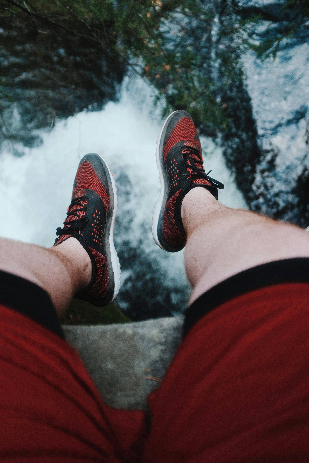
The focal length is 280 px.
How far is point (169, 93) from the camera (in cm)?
58.6
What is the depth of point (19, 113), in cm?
61.6
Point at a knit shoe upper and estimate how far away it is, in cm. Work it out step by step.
Position in the image: (94, 227)
Edges: (88, 155), (101, 305)
Size in pixels = sqrt((101 - 88)^2 + (305 - 155)^2) = 151 px
Actual size ≈ 25.5 cm
Depth = focal length * actual size / size in pixels = 280 * 25.5 / 151 = 47.3 cm
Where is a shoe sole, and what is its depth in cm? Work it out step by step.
Position in the image: (109, 236)
Edges: (102, 157), (115, 298)
Size in pixels = sqrt((115 - 102)^2 + (298 - 157)^2) = 142 px
Actual size ≈ 25.1 cm
Depth = focal length * actual size / size in pixels = 280 * 25.1 / 142 = 49.5 cm
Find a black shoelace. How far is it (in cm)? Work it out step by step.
Position in the image: (196, 169)
Edges: (181, 146), (220, 189)
Size in pixels = sqrt((220 - 181)^2 + (189 - 146)^2) = 58 px
Actual size ≈ 9.8 cm
Depth = focal length * actual size / size in pixels = 280 * 9.8 / 58 = 47.3 cm
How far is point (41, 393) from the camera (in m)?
0.201
